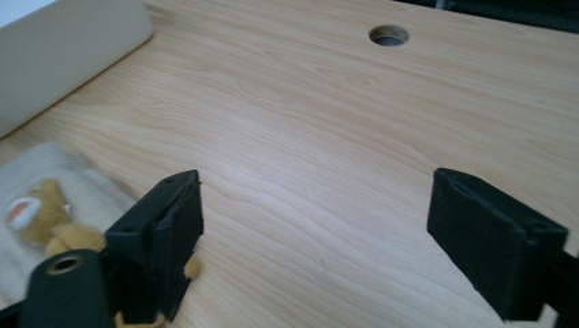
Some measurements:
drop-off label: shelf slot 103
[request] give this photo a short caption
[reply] gripper over a light wooden desk
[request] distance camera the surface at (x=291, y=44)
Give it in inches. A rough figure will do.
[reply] About 15 inches
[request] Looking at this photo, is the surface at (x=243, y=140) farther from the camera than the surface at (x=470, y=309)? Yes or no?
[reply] Yes
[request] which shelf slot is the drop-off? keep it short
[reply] slot 103
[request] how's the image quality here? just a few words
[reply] a bit soft and grainy
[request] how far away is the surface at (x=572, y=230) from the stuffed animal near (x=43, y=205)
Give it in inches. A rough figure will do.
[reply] About 15 inches
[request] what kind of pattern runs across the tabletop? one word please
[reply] woodgrain
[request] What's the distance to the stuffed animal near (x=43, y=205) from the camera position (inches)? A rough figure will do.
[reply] About 8 inches
